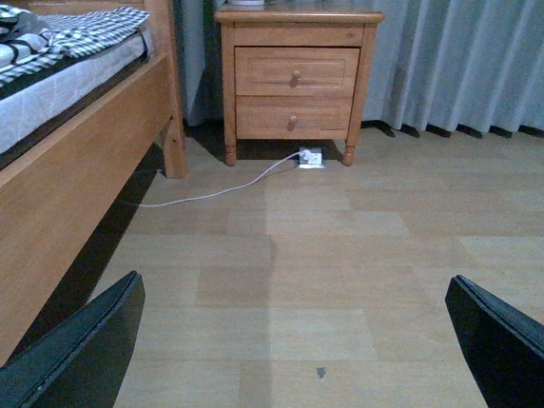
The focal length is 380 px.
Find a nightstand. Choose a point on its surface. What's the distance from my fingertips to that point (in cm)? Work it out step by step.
Where the fingertips would meet: at (292, 289), depth ≈ 10.2 cm
Nightstand: at (296, 60), depth ≈ 113.4 cm
Ahead = object depth - fingertip depth = 113.4 - 10.2 = 103.2 cm
Right of the fingertips ≈ 10.2 cm
Down from the fingertips ≈ -46.6 cm
Distance = sqrt(ahead^2 + right^2 + down^2) = sqrt(103.2^2 + 10.2^2 + (-46.6)^2) = 113.7 cm
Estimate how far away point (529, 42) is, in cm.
140.2
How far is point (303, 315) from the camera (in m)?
0.76
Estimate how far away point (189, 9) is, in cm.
135.7
